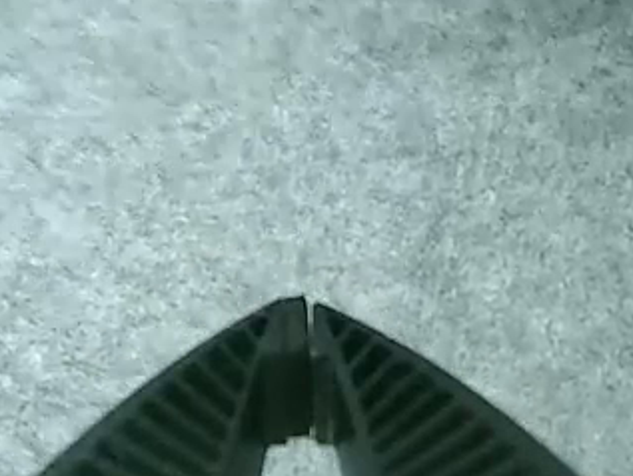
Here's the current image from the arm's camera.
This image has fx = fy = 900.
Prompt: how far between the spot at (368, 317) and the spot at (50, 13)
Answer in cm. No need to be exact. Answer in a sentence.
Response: The spot at (368, 317) and the spot at (50, 13) are 11 cm apart.

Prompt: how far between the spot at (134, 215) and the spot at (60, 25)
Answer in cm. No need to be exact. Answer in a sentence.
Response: The spot at (134, 215) and the spot at (60, 25) are 5 cm apart.

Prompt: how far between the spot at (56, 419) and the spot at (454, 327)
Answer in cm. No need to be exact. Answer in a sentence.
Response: The spot at (56, 419) and the spot at (454, 327) are 12 cm apart.

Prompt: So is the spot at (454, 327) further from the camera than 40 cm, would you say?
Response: No

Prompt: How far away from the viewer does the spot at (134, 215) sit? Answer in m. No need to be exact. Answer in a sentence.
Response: Seen from the camera, the spot at (134, 215) lies at a depth of 0.24 m.

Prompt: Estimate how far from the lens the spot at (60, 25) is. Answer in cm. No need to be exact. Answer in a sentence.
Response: The estimated depth of the spot at (60, 25) from the camera is 23 cm.

